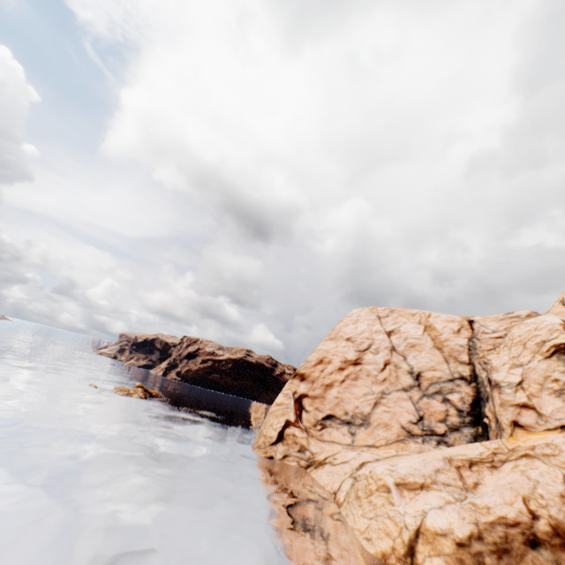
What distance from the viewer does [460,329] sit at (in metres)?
44.5

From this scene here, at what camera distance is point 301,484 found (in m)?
28.6

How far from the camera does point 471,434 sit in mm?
36031

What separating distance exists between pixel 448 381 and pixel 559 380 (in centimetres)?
1519

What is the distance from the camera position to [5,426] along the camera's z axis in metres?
24.8

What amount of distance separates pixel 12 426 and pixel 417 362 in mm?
49911

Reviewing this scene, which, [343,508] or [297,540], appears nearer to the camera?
[297,540]

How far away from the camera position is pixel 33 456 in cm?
2069

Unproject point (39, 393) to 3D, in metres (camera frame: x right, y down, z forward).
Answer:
(-32.66, 14.88, 37.94)

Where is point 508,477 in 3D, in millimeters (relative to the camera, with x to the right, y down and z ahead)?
(16081, 13878, 20141)

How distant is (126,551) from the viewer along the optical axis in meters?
13.9

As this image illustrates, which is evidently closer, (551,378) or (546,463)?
(546,463)

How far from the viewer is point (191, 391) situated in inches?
3046

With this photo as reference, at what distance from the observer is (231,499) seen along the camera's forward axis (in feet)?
71.8

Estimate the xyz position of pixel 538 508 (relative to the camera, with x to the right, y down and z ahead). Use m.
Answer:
(15.40, 13.55, 16.97)

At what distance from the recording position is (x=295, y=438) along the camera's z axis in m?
37.1

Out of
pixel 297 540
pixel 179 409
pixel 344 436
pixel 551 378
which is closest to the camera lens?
pixel 297 540

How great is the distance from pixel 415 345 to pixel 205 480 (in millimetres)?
37835

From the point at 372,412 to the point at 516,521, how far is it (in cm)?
2573

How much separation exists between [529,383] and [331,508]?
2308 centimetres

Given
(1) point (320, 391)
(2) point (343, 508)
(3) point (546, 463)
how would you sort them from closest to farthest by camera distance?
(3) point (546, 463)
(2) point (343, 508)
(1) point (320, 391)

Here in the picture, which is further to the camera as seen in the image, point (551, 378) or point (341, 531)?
point (551, 378)

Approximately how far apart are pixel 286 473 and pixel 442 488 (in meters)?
16.2
